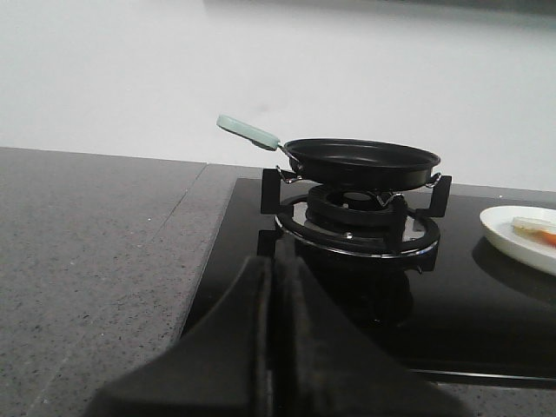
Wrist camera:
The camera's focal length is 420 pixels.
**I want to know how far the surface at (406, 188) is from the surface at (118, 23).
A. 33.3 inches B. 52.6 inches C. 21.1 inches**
C. 21.1 inches

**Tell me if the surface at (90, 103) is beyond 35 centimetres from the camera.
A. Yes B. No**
A. Yes

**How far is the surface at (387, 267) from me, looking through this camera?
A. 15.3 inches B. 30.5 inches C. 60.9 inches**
A. 15.3 inches

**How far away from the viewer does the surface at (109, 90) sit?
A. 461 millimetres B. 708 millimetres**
B. 708 millimetres

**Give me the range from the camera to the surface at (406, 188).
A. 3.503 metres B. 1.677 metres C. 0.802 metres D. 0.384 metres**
D. 0.384 metres

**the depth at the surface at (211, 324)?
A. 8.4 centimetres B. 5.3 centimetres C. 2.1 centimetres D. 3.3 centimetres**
A. 8.4 centimetres

